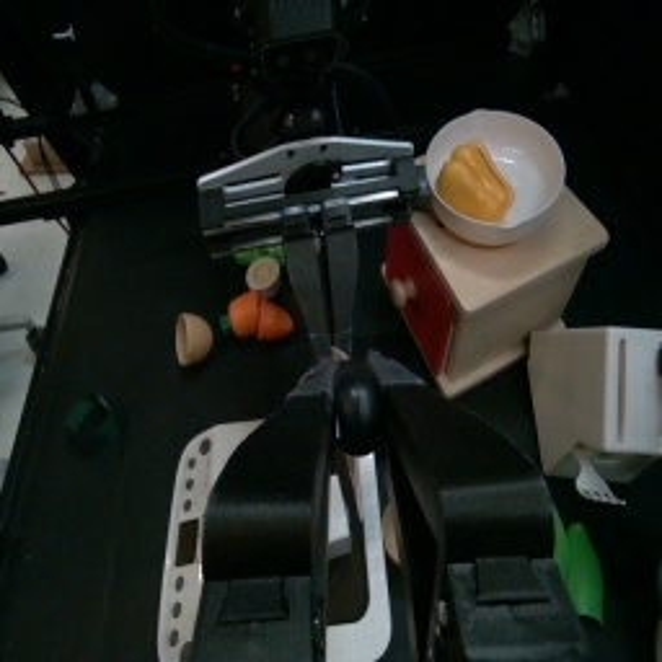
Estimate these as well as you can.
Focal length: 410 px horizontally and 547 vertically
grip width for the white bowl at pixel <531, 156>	4.5 in
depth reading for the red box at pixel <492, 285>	13.1 in
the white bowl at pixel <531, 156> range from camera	14.5 in
